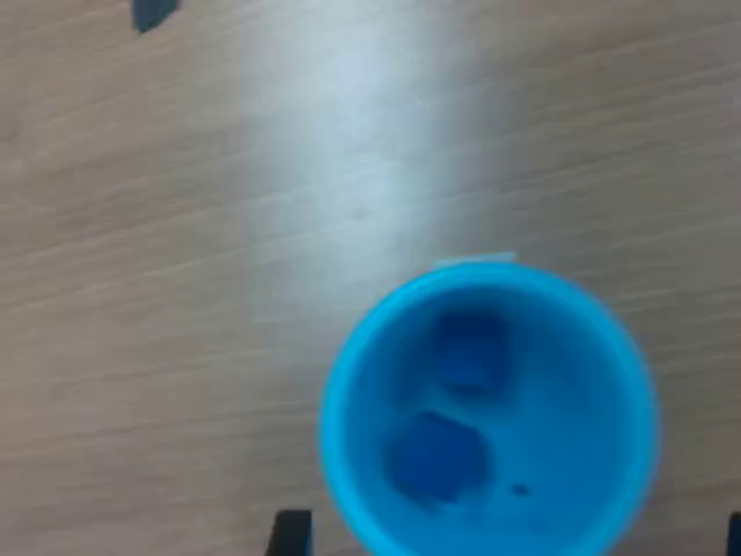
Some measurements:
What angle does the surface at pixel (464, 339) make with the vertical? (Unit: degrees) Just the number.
72

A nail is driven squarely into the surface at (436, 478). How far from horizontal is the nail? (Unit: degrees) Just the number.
78

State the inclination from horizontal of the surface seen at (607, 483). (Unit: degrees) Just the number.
81

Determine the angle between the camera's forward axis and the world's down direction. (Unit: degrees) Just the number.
12

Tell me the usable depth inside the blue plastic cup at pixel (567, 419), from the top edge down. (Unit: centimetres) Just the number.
7

